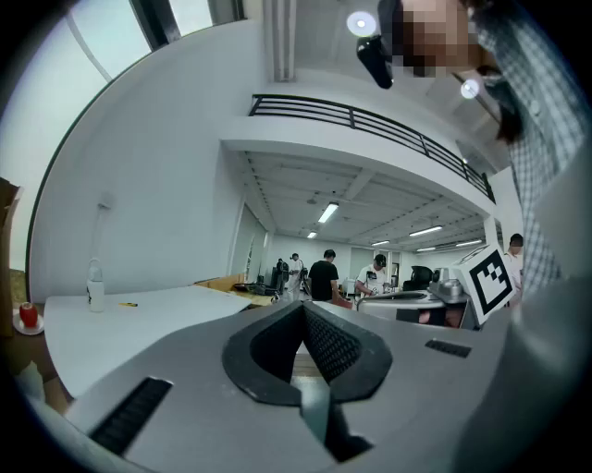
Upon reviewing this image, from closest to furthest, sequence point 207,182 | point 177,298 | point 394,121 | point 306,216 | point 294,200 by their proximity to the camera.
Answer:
1. point 177,298
2. point 207,182
3. point 394,121
4. point 294,200
5. point 306,216

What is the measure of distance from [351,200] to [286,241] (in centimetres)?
364.9

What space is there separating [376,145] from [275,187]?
2085 mm

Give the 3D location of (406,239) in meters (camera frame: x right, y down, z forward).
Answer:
(4.554, 0.213, 5.031)

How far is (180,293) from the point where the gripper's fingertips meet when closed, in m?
1.218

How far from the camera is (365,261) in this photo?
18.670 feet

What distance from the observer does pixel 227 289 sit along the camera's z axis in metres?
2.096

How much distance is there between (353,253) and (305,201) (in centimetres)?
361.7

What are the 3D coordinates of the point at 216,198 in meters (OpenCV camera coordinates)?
(-1.051, -0.473, 1.625)

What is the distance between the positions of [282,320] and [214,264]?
2081mm

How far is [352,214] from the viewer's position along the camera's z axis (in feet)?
12.421

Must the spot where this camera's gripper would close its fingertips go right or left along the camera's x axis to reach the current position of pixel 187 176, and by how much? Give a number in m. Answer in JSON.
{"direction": "left", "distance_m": 1.015}

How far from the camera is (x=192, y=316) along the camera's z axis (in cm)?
58.2

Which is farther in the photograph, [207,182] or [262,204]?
[262,204]

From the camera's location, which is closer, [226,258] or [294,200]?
[226,258]

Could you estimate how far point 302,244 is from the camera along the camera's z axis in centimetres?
586.2

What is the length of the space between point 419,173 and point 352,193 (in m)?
1.185

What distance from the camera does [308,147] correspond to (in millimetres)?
1428

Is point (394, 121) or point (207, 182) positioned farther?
point (394, 121)

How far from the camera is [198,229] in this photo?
4.388 feet

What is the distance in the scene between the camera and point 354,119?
70.03 inches

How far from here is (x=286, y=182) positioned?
2.699m

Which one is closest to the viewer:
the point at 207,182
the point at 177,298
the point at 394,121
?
the point at 177,298

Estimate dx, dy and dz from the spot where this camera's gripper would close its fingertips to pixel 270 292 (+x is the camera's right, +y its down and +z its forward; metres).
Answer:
(-0.506, 0.984, 2.259)

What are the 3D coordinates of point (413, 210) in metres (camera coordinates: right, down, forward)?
(2.850, -0.608, 2.848)

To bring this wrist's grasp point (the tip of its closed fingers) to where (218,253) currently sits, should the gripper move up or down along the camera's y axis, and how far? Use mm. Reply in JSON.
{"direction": "down", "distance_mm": 224}

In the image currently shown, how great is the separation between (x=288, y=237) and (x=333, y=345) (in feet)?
19.094
